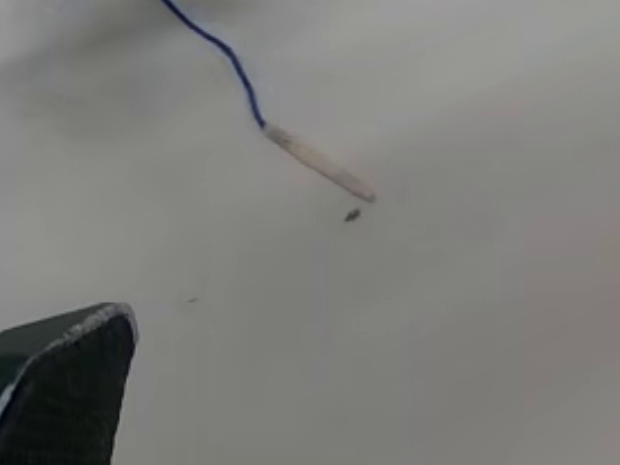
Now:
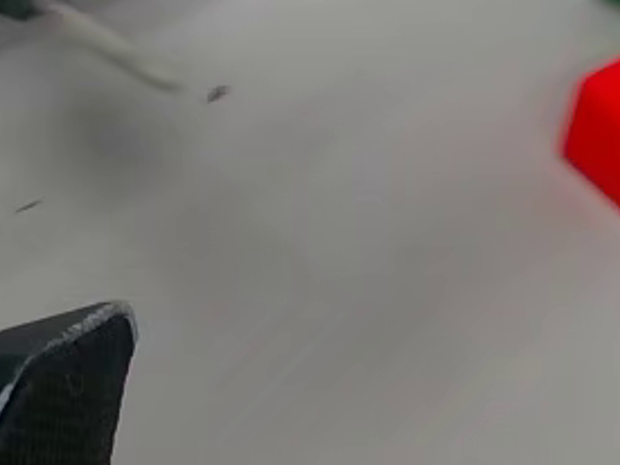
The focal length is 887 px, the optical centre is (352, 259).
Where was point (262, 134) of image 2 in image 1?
[392, 252]
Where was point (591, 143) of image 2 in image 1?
out of view
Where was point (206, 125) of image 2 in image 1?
[344, 241]
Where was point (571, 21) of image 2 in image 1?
out of view
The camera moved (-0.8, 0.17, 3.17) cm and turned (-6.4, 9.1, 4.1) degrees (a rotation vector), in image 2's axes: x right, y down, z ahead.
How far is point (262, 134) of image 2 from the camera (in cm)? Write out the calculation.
Same point in image 1: (392, 252)
Lens distortion: small
With the camera's turn undone = (392, 252) rotated by (6.4, -9.1, -4.1) degrees = (246, 154)
Parallax in y = 154 - 134 = 20 px
Pixels from centre = 154 - 259 = -105 px
Depth = (focal length · move down - pixels from centre · move ahead) / parallax = (887 · 0.17 - (-105) · 3.17) / 20 = (150.79 - (-332.85)) / 20 = 483.64 / 20 = 24.2 cm
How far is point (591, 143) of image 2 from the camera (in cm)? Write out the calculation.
Same point in image 1: out of view, so can't triangulate
Depth by eye ≈ 23.0 cm
